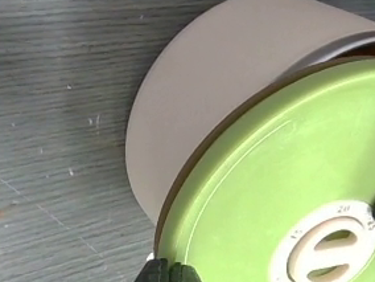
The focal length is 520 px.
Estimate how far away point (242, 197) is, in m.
0.143
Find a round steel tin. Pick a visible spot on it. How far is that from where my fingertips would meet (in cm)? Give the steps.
Where the fingertips would meet: at (166, 272), depth ≈ 14.9 cm
Round steel tin: at (239, 65), depth ≈ 15.9 cm
Forward = object depth - fingertip depth = 15.9 - 14.9 = 1.0 cm
Right of the fingertips ≈ 2.2 cm
Down from the fingertips ≈ -6.2 cm
Distance = sqrt(forward^2 + right^2 + down^2) = sqrt(1.0^2 + 2.2^2 + (-6.2)^2) = 6.7 cm
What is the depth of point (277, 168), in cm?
14.2
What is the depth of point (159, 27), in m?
0.189
